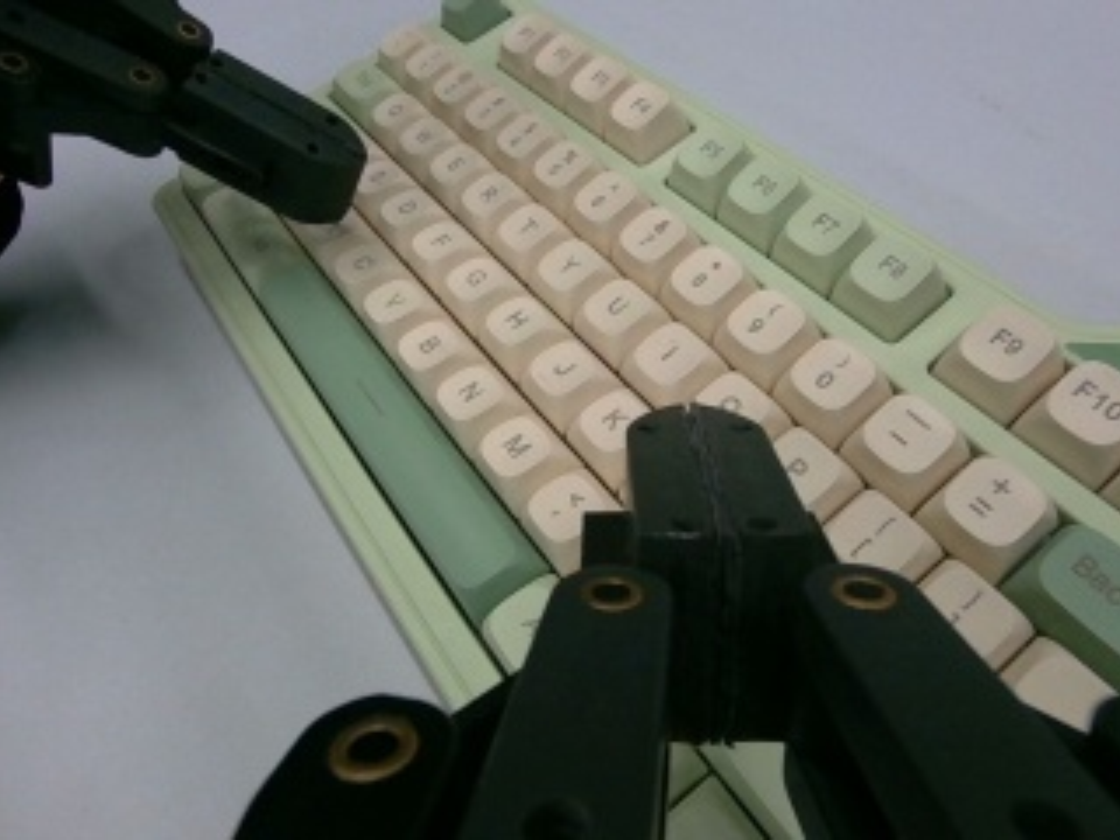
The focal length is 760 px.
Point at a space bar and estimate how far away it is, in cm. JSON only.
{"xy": [484, 561], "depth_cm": 14.3}
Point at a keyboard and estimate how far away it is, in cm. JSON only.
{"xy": [593, 264], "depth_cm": 18.5}
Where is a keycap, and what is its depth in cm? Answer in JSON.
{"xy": [1100, 603], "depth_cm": 12.0}
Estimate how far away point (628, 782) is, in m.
0.047
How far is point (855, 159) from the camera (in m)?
0.228
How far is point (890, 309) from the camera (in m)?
0.160
